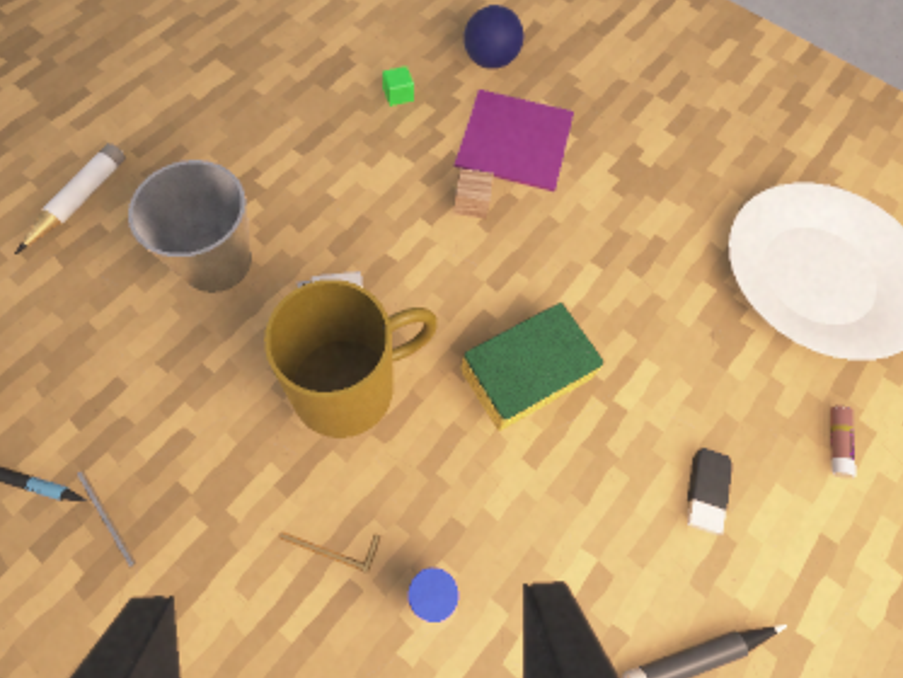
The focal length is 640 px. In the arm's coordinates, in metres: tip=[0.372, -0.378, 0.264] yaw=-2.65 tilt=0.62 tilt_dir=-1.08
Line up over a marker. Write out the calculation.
Marker: at (696, 659)
Going straight down, the gripper lands at: (387, 615)
Gap right in the picture ≈ 0.192 m
Gap up in the picture ≈ -0.030 m
Picture right, in the arm's axes = (cos(yaw), sin(yaw)) = (cos(-2.65), sin(-2.65)) = (-0.882, -0.472)
Picture up, in the arm's axes = (-sin(yaw), cos(yaw)) = (0.472, -0.882)
Move = gap right * picture right + gap up * picture up = 0.192 * (-0.882, -0.472) + (-0.030) * (0.472, -0.882) = (-0.184, -0.064) m
Goal = tip + move = (0.372, -0.378) + (-0.184, -0.064) = (0.188, -0.442) m
Length of the move = sqrt((-0.184)^2 + (-0.064)^2) = 0.195 m
Lined up before the move (within 0.02 m)? 0.195 >= 0.02, so no
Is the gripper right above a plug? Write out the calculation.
Plug: at (710, 490)
Going straight down, the gripper lands at: (387, 615)
Gap right in the picture ≈ 0.225 m
Gap up in the picture ≈ 0.071 m
Picture right, in the arm's axes = (cos(yaw), sin(yaw)) = (cos(-2.65), sin(-2.65)) = (-0.882, -0.472)
Picture up, in the arm's axes = (-sin(yaw), cos(yaw)) = (0.472, -0.882)
Move = gap right * picture right + gap up * picture up = 0.225 * (-0.882, -0.472) + 0.071 * (0.472, -0.882) = (-0.165, -0.169) m
Goal = tip + move = (0.372, -0.378) + (-0.165, -0.169) = (0.207, -0.547) m
Length of the move = sqrt((-0.165)^2 + (-0.169)^2) = 0.236 m
Lined up (within 0.02 m)? 0.236 >= 0.02, so no
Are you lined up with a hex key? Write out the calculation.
Hex key: at (335, 555)
Going straight down, the gripper lands at: (387, 615)
Gap right in the picture ≈ -0.035 m
Gap up in the picture ≈ 0.037 m
Picture right, in the arm's axes = (cos(yaw), sin(yaw)) = (cos(-2.65), sin(-2.65)) = (-0.882, -0.472)
Picture up, in the arm's axes = (-sin(yaw), cos(yaw)) = (0.472, -0.882)
Move = gap right * picture right + gap up * picture up = -0.035 * (-0.882, -0.472) + 0.037 * (0.472, -0.882) = (0.048, -0.016) m
Goal = tip + move = (0.372, -0.378) + (0.048, -0.016) = (0.420, -0.394) m
Length of the move = sqrt(0.048^2 + (-0.016)^2) = 0.051 m
Lined up (within 0.02 m)? 0.051 >= 0.02, so no
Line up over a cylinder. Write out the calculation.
Cylinder: at (434, 594)
Going straight down, the gripper lands at: (387, 615)
Gap right in the picture ≈ 0.028 m
Gap up in the picture ≈ 0.011 m
Picture right, in the arm's axes = (cos(yaw), sin(yaw)) = (cos(-2.65), sin(-2.65)) = (-0.882, -0.472)
Picture up, in the arm's axes = (-sin(yaw), cos(yaw)) = (0.472, -0.882)
Move = gap right * picture right + gap up * picture up = 0.028 * (-0.882, -0.472) + 0.011 * (0.472, -0.882) = (-0.020, -0.023) m
Goal = tip + move = (0.372, -0.378) + (-0.020, -0.023) = (0.352, -0.401) m
Length of the move = sqrt((-0.020)^2 + (-0.023)^2) = 0.030 m
Lined up before the move (within 0.02 m)? 0.030 >= 0.02, so no
